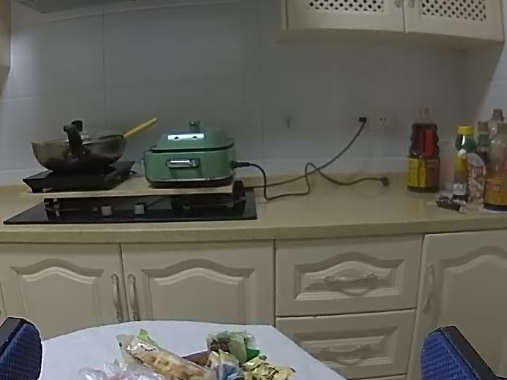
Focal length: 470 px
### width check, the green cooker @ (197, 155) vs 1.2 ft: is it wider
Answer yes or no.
No

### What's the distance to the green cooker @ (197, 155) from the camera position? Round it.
Its depth is about 4 ft.

